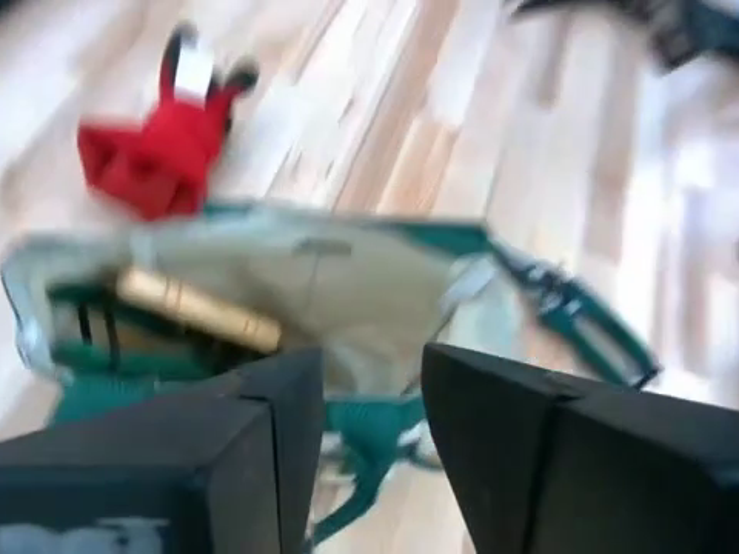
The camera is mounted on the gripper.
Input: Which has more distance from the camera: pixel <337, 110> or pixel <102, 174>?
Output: pixel <337, 110>
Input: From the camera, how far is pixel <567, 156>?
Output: 508 millimetres
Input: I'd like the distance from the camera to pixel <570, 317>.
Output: 412 millimetres
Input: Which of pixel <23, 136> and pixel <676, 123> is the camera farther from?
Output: pixel <676, 123>
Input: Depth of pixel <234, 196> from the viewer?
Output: 391 millimetres
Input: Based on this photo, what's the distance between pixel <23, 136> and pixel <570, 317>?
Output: 453 millimetres
